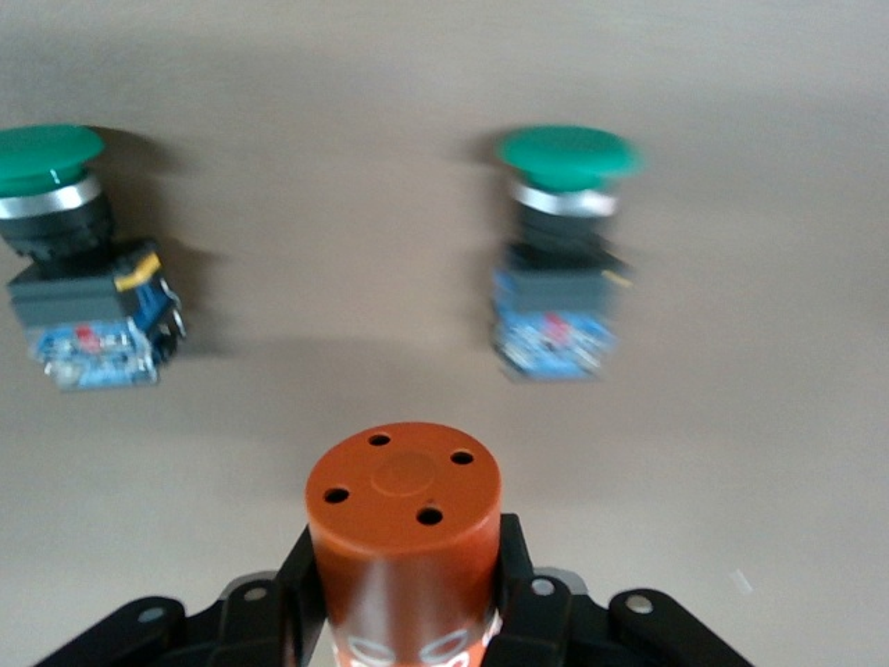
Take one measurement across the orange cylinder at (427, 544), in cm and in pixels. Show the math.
Real span ≈ 3.9 cm
Endpoints: (314, 544), (497, 544)
Span in the image = 497 - 314 = 183 px
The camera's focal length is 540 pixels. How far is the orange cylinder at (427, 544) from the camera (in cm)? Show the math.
Depth = focal length · real span / span in the image = 540 · 3.9 / 183 = 11.5 cm
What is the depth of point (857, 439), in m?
0.248
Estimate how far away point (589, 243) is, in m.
0.168
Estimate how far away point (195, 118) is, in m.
0.162
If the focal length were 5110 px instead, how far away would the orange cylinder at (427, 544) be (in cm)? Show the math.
Depth = focal length · real span / span in the image = 5110 · 3.9 / 183 = 108.9 cm
